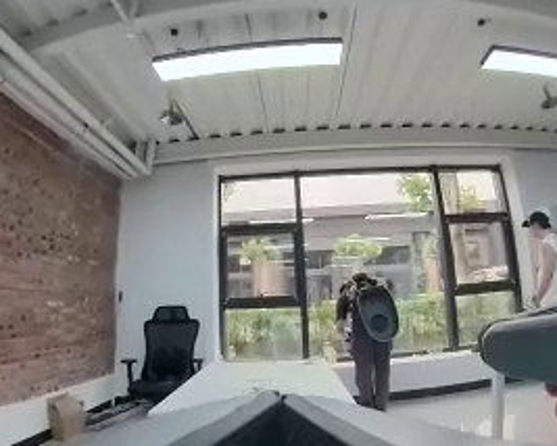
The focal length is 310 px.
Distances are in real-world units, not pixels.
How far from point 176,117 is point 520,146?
12.779 feet

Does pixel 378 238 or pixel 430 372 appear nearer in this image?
pixel 430 372

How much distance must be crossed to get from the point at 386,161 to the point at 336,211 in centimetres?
84.7

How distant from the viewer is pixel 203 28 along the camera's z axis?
1.985 metres

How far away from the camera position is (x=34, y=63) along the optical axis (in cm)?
161.4

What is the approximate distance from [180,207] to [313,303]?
6.050ft

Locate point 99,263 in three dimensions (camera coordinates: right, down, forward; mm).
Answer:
(-1849, 405, 2958)

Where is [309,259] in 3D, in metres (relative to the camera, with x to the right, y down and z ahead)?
(0.354, 0.411, 3.512)

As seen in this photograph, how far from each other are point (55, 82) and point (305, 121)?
2346mm

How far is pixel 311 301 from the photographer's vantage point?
11.139ft

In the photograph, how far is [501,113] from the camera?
306.0 centimetres

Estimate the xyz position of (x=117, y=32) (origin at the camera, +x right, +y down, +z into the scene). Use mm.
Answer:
(-996, -1208, 1687)

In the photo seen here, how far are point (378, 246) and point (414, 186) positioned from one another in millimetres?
897

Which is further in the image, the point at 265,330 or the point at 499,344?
the point at 265,330

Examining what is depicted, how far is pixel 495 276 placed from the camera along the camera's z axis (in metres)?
3.319

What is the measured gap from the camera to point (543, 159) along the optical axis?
10.949 feet

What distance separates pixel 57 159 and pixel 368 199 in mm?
3264

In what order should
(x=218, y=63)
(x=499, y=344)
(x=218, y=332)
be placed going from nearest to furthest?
1. (x=499, y=344)
2. (x=218, y=63)
3. (x=218, y=332)

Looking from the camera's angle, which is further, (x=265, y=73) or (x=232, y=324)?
(x=232, y=324)

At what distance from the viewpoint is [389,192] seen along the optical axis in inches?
144.60

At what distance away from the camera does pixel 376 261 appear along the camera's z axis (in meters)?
3.483

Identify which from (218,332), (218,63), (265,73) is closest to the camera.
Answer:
(218,63)

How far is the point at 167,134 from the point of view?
3.366 metres
